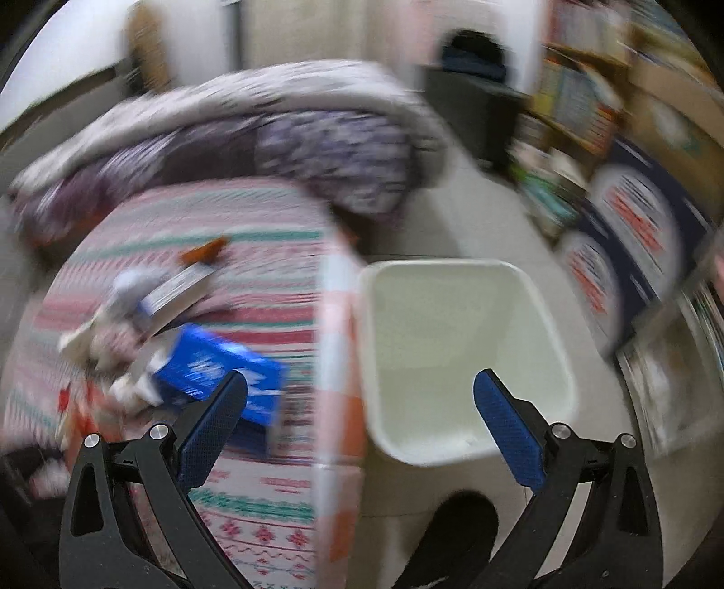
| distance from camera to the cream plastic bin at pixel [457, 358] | 47 centimeters |
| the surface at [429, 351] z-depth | 46 centimeters |
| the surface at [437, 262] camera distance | 33 centimeters |
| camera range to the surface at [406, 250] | 74 centimeters |
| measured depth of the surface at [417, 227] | 81 centimeters |
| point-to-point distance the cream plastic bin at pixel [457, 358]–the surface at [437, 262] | 23 centimeters |
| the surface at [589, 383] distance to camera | 50 centimeters |
